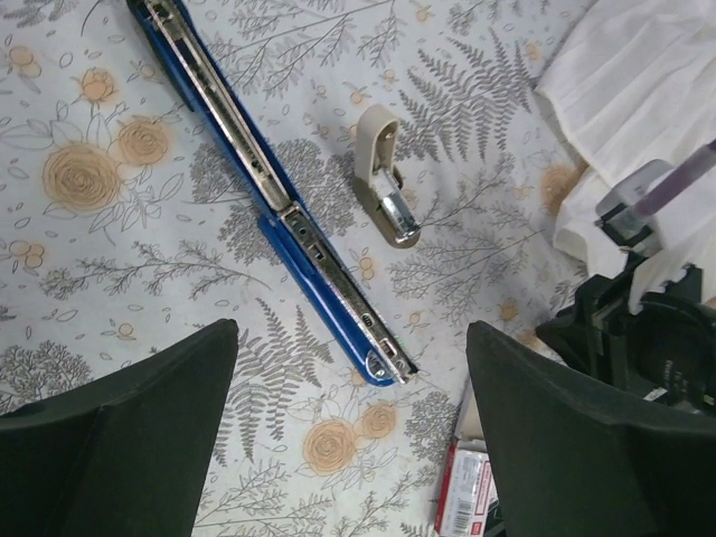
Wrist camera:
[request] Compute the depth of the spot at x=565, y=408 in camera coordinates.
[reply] 80 millimeters or so.
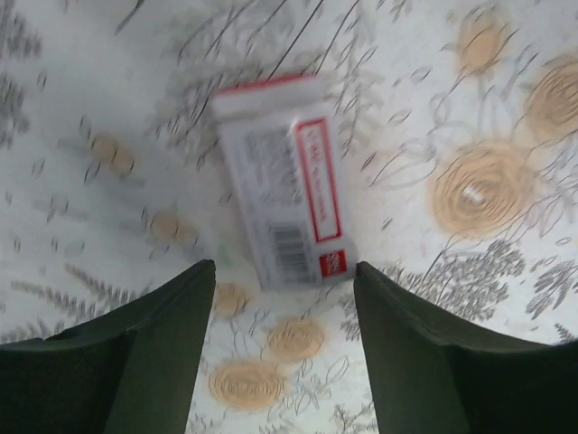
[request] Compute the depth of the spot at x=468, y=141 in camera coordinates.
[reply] 130 millimeters or so.
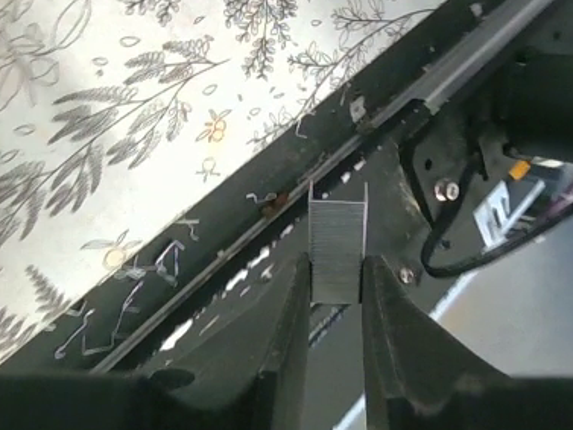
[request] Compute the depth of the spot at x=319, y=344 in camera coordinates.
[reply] 307 millimeters or so.
